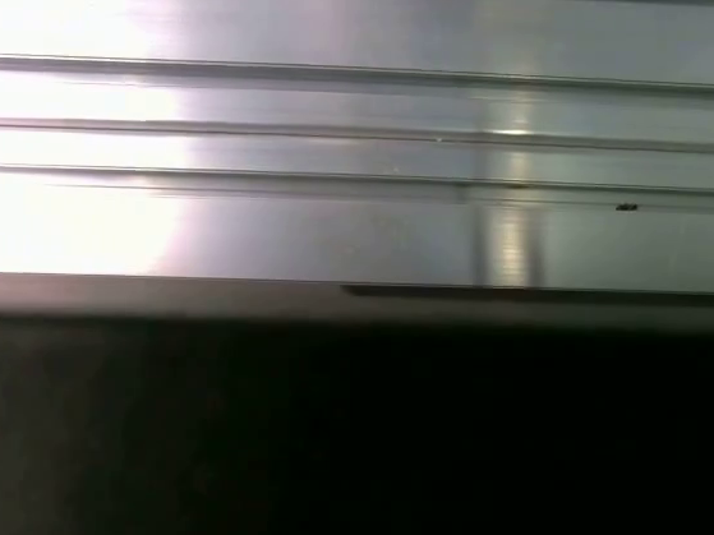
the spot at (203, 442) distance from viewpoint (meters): 0.147
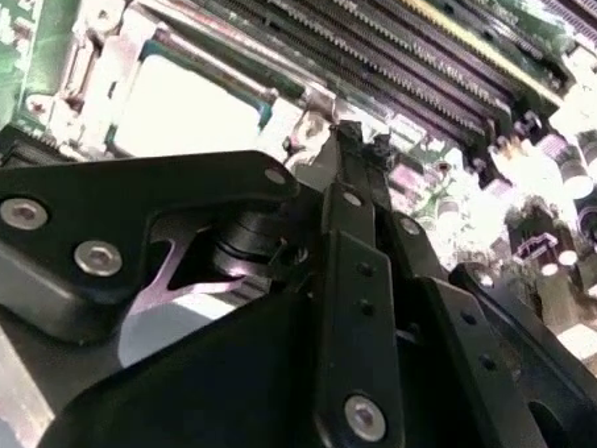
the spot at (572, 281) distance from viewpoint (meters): 0.188
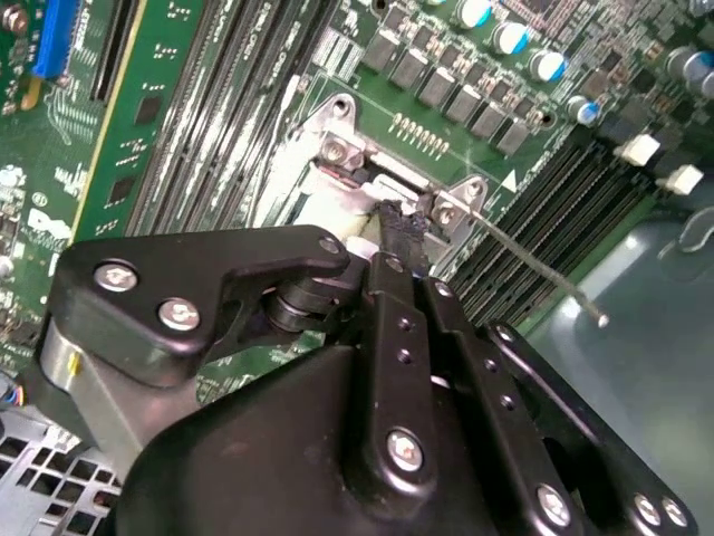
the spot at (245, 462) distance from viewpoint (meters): 0.057
